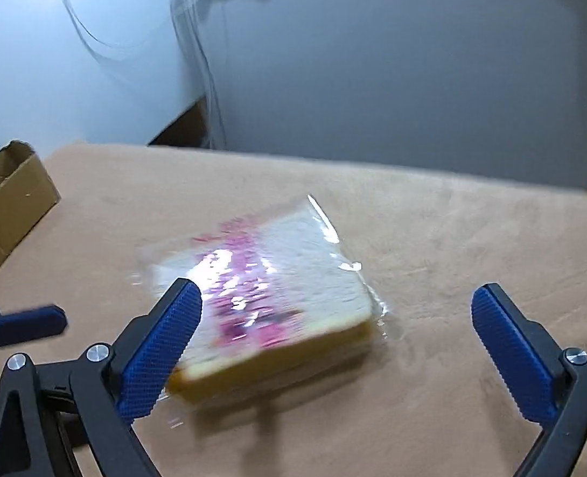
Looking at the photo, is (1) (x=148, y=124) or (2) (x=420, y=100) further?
(1) (x=148, y=124)

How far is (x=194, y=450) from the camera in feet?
0.45

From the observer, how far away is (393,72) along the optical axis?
551 millimetres

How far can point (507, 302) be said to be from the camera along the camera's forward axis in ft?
0.28

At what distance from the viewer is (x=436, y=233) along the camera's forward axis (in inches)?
7.87

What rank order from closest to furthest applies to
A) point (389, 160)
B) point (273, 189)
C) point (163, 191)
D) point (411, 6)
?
point (273, 189)
point (163, 191)
point (411, 6)
point (389, 160)

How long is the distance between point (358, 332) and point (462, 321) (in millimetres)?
62

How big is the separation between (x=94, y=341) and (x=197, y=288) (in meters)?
0.14

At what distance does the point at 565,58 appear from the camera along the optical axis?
0.38 meters

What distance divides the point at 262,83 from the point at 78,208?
0.53 m

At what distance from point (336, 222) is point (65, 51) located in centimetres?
54.0

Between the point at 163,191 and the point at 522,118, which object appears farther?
the point at 522,118

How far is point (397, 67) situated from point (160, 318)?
61.3 centimetres

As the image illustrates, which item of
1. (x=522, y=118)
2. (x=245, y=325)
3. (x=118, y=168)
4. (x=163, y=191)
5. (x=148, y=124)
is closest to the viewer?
(x=245, y=325)

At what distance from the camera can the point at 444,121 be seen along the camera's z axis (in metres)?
0.58

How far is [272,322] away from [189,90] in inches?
29.01

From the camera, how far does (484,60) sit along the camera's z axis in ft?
1.51

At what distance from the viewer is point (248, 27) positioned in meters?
0.59

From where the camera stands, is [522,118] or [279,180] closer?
[279,180]

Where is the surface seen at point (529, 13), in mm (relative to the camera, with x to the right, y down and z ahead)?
(397, -374, 358)

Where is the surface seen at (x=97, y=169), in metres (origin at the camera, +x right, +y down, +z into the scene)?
(-0.234, -0.071, 0.337)

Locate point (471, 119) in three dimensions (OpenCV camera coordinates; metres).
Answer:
(0.349, -0.228, 0.554)

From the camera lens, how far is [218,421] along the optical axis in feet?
0.48
